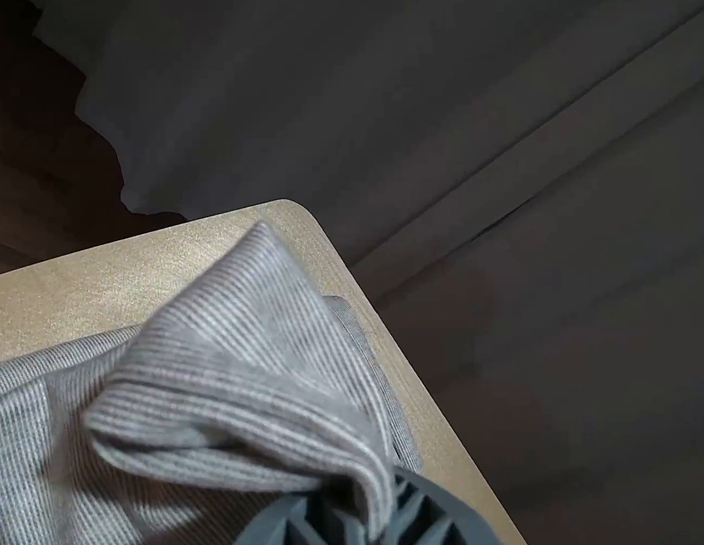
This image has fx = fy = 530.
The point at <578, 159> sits 689mm from the camera.
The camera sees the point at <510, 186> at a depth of 746mm.
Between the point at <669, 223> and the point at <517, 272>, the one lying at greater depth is the point at <517, 272>.
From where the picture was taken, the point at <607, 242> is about 698mm away.
